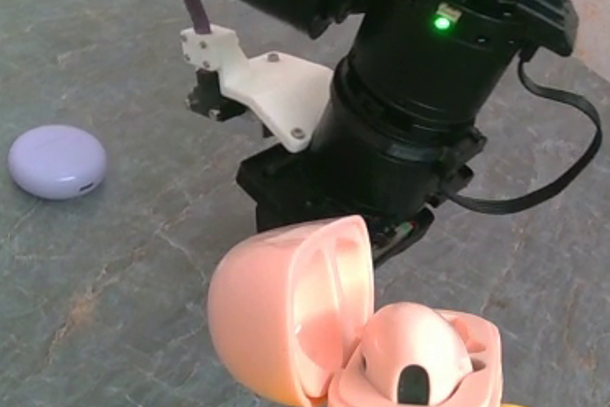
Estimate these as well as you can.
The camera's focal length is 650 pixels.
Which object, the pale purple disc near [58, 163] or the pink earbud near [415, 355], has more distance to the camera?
the pale purple disc
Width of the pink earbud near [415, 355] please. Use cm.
1.2 cm
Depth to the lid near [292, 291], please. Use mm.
72 mm
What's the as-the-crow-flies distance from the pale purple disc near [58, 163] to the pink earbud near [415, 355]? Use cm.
33.8 cm
